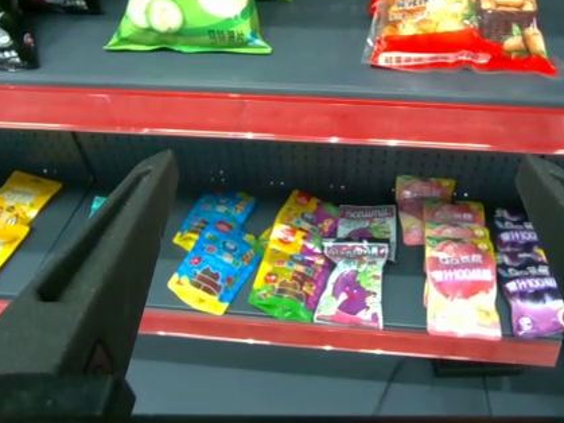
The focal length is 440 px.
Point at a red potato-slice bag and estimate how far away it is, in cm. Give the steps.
Pixel: (456, 16)
Endpoints: (377, 6), (537, 6)
Span in the image = 537 − 377 = 160 px
Real span ≈ 14.8 cm
Depth = focal length × real span / span in the image = 440 × 14.8 / 160 = 40.7 cm
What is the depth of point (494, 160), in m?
0.81
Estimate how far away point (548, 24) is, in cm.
50.7
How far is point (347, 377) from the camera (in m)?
0.98
